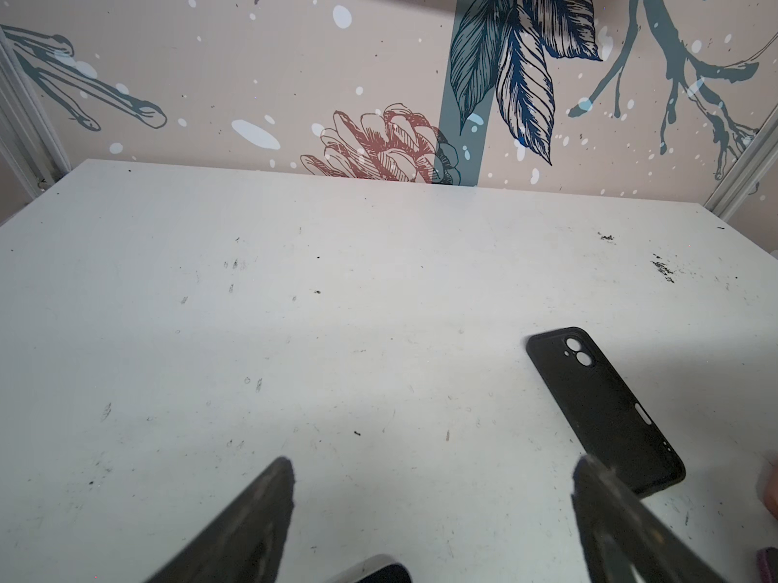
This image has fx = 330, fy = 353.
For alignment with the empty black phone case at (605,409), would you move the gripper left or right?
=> right
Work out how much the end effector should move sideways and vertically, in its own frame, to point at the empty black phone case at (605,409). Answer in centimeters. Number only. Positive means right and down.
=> 16.5, 14.6
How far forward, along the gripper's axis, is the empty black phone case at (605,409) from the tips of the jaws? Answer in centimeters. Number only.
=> 16.1
